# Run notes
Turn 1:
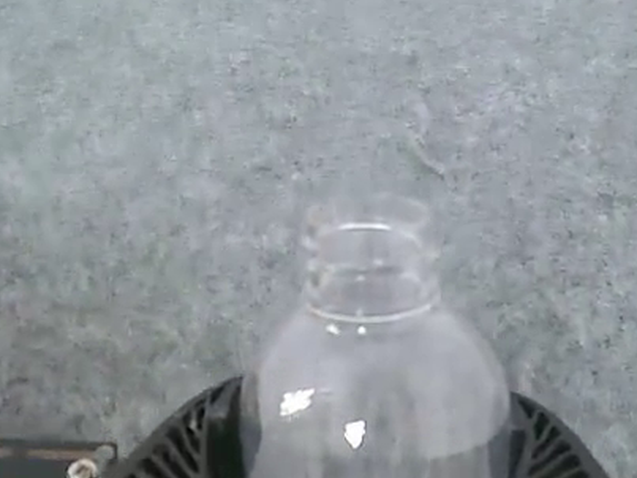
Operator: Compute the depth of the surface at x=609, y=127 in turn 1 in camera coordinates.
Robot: Roughly 0.342 m.
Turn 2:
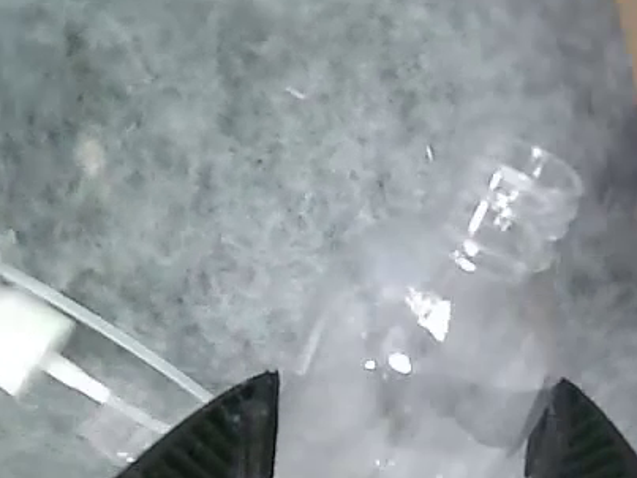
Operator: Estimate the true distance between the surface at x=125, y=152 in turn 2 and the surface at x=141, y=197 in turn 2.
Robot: Roughly 0.011 m.
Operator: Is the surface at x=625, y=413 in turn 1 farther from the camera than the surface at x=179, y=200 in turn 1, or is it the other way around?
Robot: The surface at x=179, y=200 in turn 1.
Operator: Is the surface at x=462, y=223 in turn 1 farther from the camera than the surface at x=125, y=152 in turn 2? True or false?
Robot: True.
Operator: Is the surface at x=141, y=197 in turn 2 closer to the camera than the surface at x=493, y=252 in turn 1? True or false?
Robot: True.
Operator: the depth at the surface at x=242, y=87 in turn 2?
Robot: Roughly 0.161 m.
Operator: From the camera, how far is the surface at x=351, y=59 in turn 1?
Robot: Roughly 0.371 m.
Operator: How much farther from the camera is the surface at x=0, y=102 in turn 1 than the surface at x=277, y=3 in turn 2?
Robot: 0.201 m.
